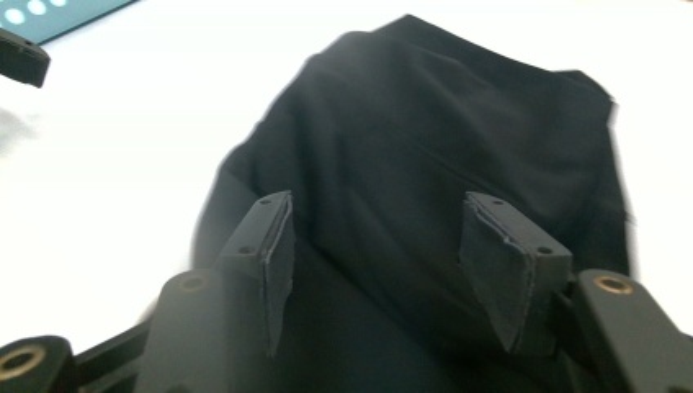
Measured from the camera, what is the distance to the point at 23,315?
14.9 centimetres

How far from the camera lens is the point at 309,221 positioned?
17.1cm

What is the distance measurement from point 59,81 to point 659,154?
1.216ft

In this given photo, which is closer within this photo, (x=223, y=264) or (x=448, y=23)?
(x=223, y=264)

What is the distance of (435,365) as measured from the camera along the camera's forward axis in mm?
122

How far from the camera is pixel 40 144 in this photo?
0.207 meters

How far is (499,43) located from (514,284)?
0.749 ft

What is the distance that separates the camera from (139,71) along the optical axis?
0.243 meters

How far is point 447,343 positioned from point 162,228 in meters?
0.138

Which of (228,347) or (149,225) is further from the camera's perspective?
(149,225)

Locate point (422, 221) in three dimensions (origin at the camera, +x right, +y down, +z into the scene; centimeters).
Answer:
(3.6, 1.2, 16.7)

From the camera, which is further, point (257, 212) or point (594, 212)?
point (594, 212)

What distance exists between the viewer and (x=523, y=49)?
24.5 cm

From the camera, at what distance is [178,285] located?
0.066 meters

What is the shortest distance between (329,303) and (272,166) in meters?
0.079

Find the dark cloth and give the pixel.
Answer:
[458,133]

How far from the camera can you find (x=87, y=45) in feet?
0.867

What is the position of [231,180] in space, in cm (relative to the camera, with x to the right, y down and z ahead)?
(-5.8, -0.8, 18.1)
